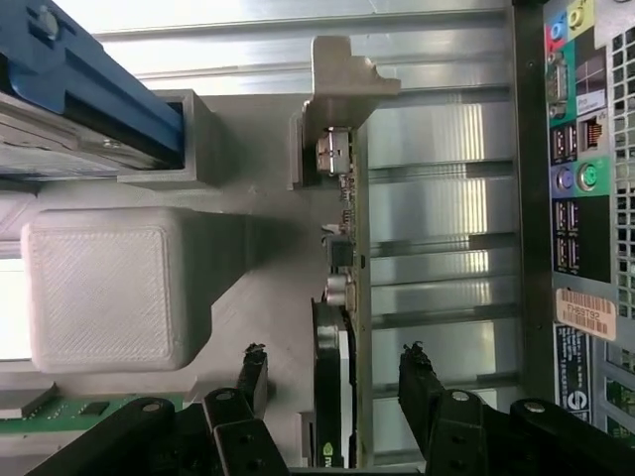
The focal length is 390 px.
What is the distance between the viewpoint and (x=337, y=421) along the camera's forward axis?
0.13m

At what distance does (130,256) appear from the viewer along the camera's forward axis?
6.4 centimetres

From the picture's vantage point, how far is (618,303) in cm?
15.8

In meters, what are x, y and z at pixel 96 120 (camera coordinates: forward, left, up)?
(0.100, 0.057, 0.032)

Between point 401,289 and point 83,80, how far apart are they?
17.2 centimetres

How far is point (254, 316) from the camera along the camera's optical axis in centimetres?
20.8

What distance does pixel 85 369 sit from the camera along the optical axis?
0.215 feet

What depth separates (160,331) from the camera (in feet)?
0.21

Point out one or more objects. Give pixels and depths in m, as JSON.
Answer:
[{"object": "gpu", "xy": [329, 387], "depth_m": 0.133}]

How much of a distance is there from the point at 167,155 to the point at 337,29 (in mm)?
117

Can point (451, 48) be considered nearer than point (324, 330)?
No

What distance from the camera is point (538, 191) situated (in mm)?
195

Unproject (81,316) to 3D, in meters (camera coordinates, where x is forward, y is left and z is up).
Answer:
(0.064, 0.039, -0.012)

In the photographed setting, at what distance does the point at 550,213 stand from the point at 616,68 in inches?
2.74

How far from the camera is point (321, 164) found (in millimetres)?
138

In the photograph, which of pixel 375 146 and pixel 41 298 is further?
pixel 375 146

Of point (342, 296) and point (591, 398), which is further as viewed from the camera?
point (591, 398)

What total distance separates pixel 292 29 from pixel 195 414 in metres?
0.19
